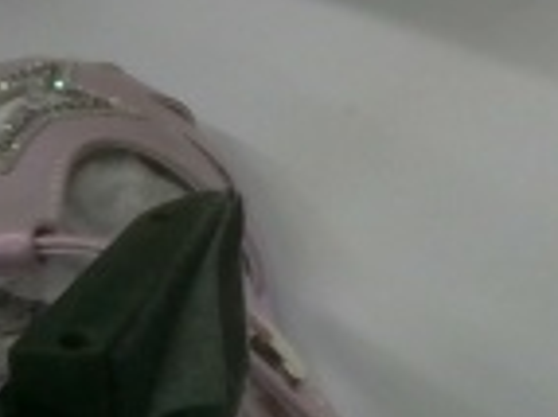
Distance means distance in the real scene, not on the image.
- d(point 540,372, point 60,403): 4.8 in.
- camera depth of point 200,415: 3.3 in.
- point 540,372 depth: 6.6 in.
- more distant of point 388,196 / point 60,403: Point 388,196.
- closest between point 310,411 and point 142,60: Point 310,411.
